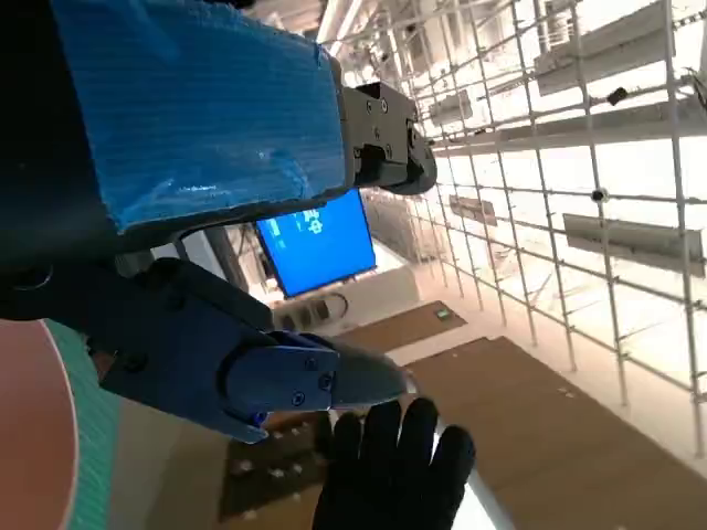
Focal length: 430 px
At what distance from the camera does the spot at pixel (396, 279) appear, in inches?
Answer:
I'd estimate 175.4 in.
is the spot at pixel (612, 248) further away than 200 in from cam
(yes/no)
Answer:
No.
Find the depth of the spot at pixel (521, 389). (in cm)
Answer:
Roughly 309.8 cm from the viewpoint.
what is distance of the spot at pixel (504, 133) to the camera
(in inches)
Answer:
The camera is 146.6 in from the spot at pixel (504, 133).
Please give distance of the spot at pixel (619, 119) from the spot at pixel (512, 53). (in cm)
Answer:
Close to 110.1 cm.
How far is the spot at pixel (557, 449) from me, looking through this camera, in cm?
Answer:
Estimated at 256.2 cm.
